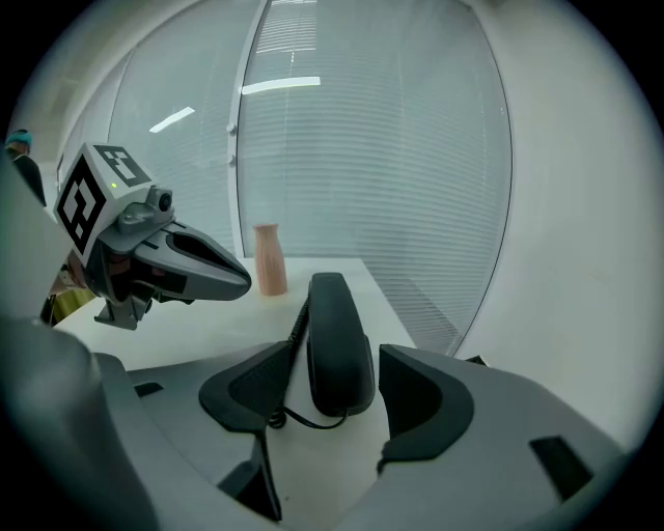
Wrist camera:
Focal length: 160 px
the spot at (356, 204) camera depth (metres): 0.468
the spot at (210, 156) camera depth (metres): 0.380
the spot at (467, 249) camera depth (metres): 0.517
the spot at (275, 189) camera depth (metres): 0.440
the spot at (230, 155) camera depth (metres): 0.382
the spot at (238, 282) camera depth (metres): 0.141
